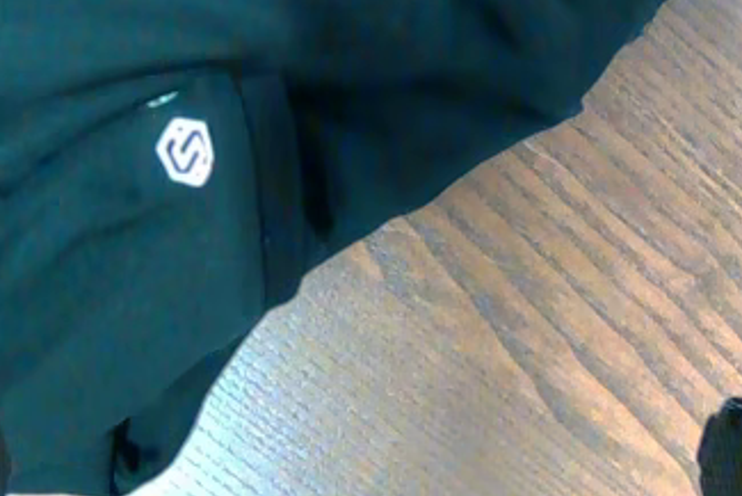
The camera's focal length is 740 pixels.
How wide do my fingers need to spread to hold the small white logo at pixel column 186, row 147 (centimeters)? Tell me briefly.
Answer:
That'd be about 1.6 centimeters.
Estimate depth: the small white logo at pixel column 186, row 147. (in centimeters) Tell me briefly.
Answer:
Looks like 21.0 centimeters.
